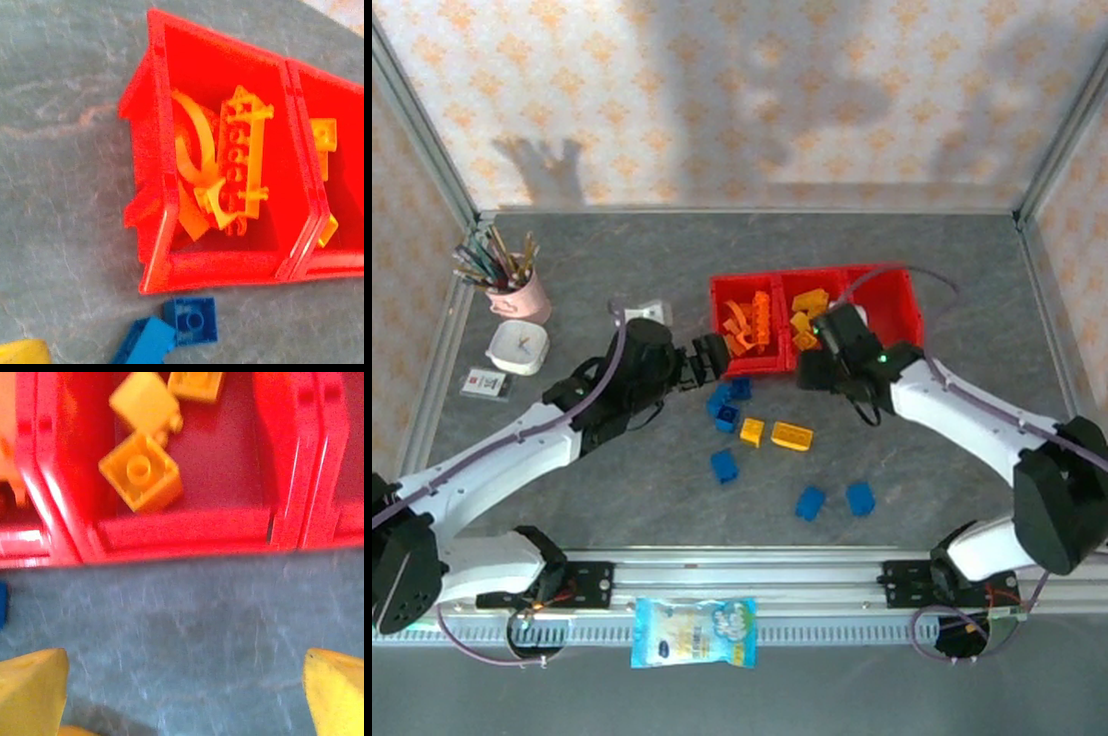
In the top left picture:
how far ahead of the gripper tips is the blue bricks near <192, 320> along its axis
5.1 in
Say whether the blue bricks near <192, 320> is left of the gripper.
yes
